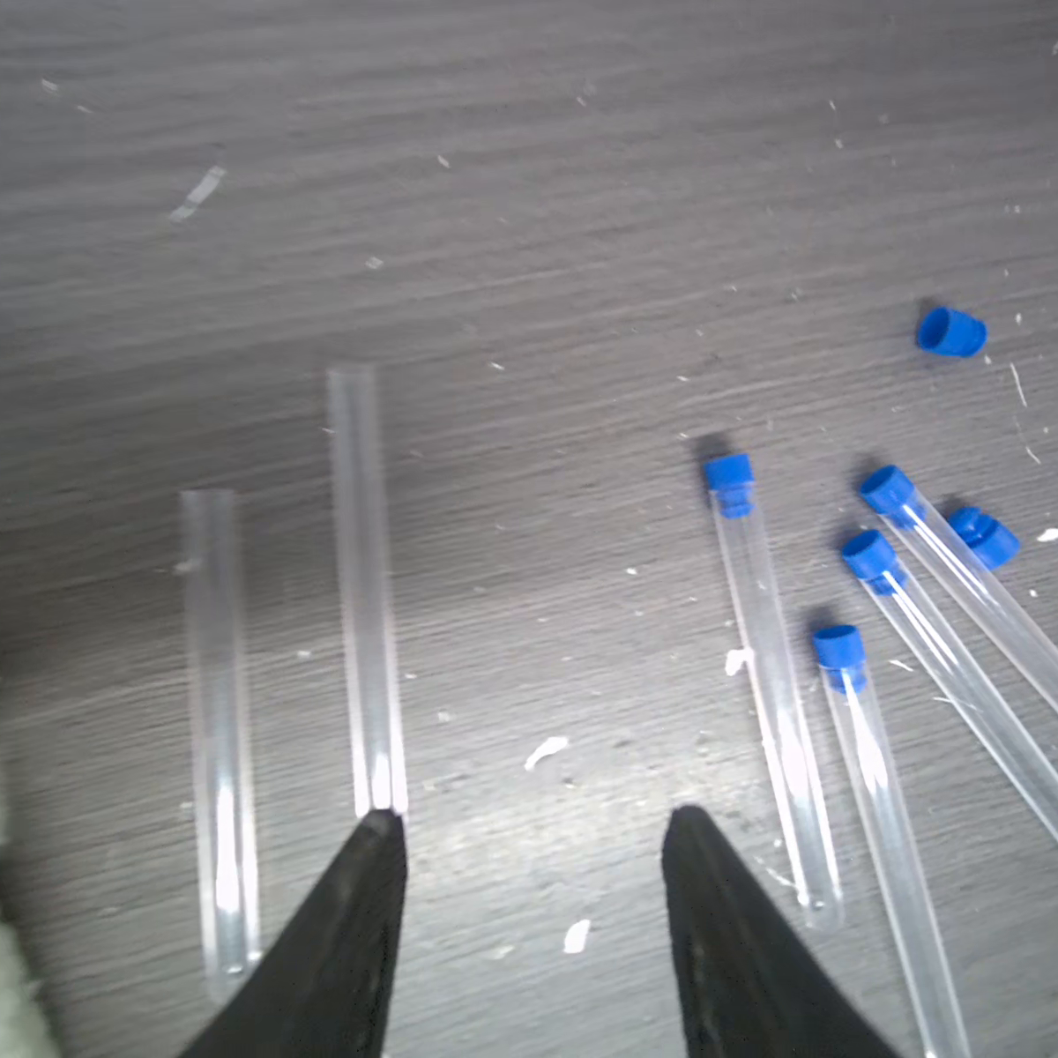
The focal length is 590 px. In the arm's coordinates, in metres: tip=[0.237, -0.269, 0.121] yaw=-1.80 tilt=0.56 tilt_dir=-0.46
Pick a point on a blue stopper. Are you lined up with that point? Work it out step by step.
Blue stopper: at (727, 473)
Where the gripper would land: (475, 696)
Offset right in the image ≈ 0.084 m
Offset up in the image ≈ 0.070 m
Image right, in the arm's axes = (cos(yaw), sin(yaw)) = (cos(-1.80), sin(-1.80)) = (-0.227, -0.974)
Image up, in the arm's axes = (-sin(yaw), cos(yaw)) = (0.974, -0.227)
Move = offset right × image right + offset up × image up = 0.084 × (-0.227, -0.974) + 0.070 × (0.974, -0.227) = (0.049, -0.098) m
New position = tip + move = (0.237, -0.269) + (0.049, -0.098) = (0.286, -0.367) m
Length of the move = √(0.049² + (-0.098)²) = 0.110 m
Lined up (within 0.02 m)? 0.110 ≥ 0.02, so no
